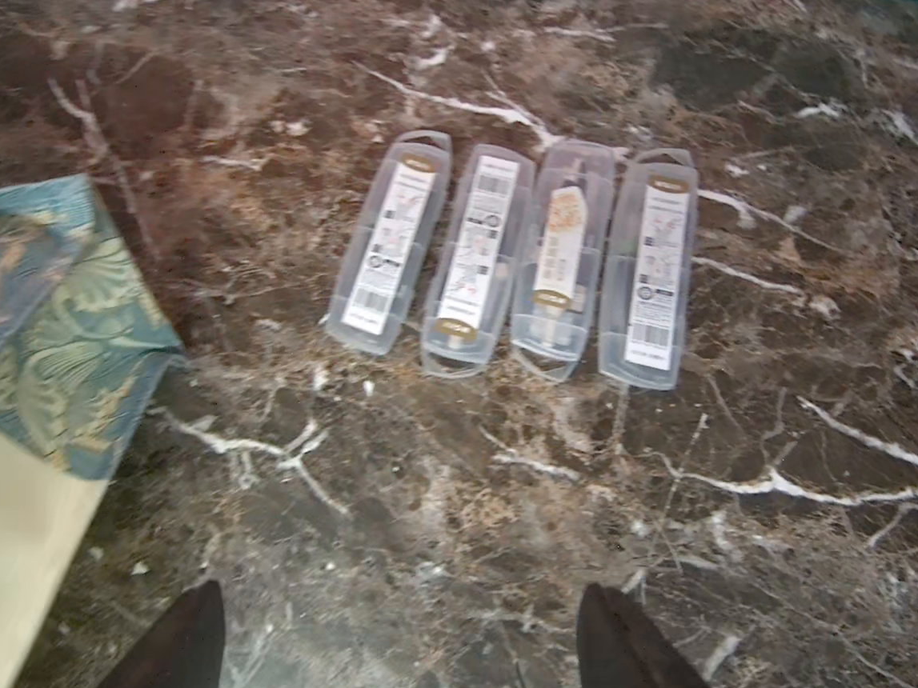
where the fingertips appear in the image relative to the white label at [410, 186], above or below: below
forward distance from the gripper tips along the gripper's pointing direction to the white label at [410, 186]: 27.4 centimeters
